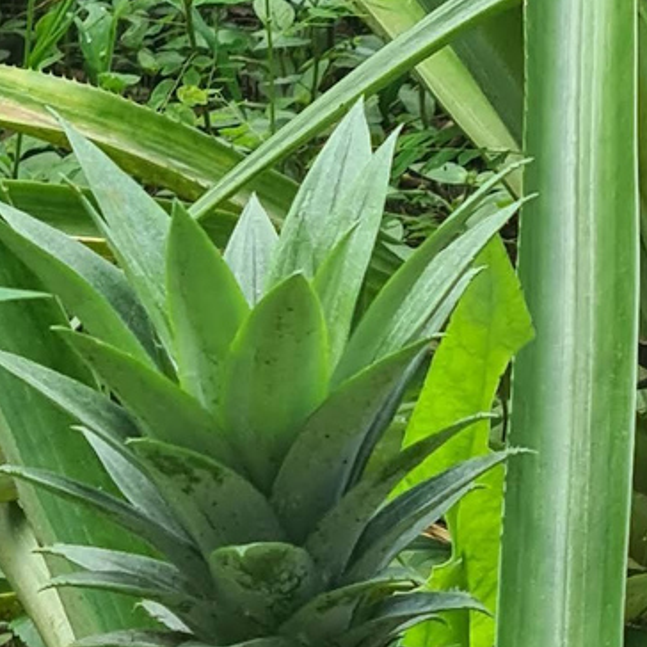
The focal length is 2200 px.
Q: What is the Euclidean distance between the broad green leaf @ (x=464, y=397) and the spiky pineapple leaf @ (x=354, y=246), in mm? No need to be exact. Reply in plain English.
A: Close to 109 mm.
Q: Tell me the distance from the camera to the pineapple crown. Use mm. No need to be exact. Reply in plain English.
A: That's 573 mm.
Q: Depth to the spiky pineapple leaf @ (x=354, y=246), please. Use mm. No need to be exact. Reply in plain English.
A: 583 mm or so.
